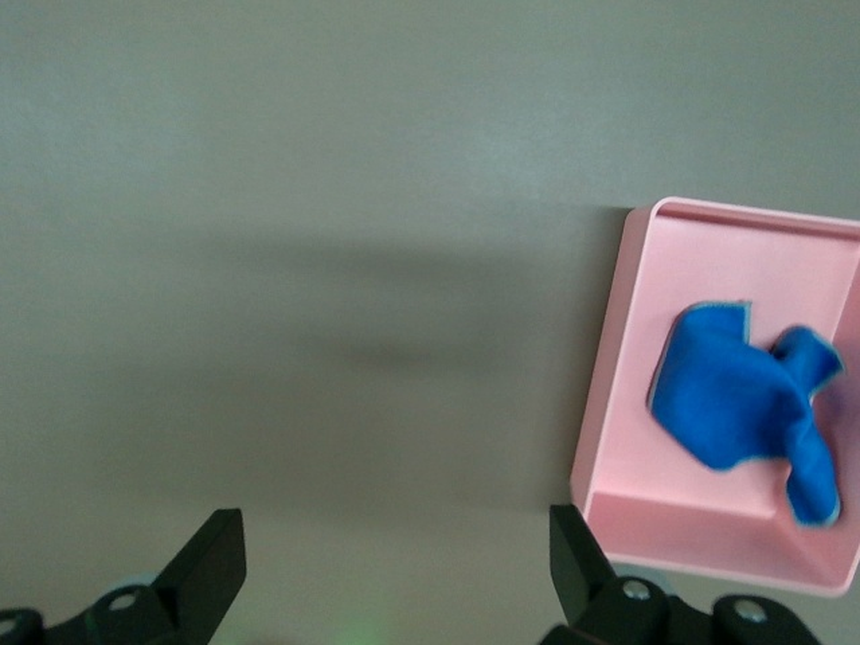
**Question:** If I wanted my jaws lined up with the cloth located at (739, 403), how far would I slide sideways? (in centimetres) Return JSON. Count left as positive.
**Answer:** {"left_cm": -30.6}

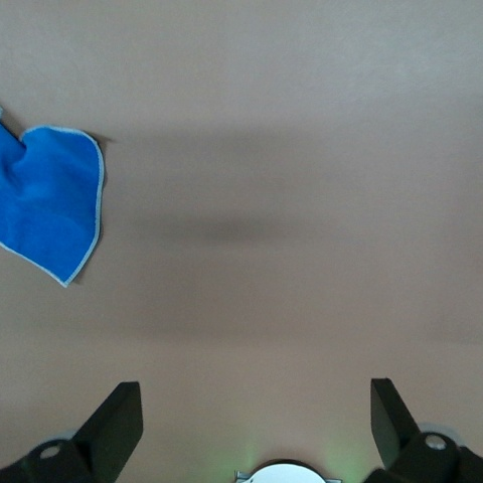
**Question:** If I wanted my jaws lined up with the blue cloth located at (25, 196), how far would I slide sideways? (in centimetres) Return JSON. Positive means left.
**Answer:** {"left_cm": 30.1}

